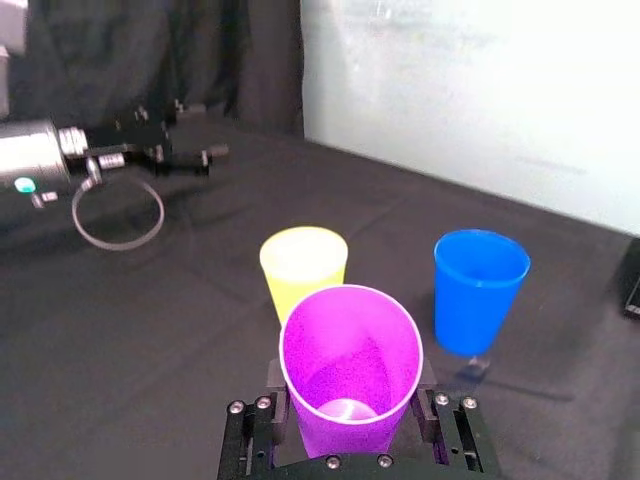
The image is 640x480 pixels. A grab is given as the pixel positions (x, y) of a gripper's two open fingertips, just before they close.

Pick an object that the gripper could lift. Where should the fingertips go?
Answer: [[417, 272], [534, 300]]

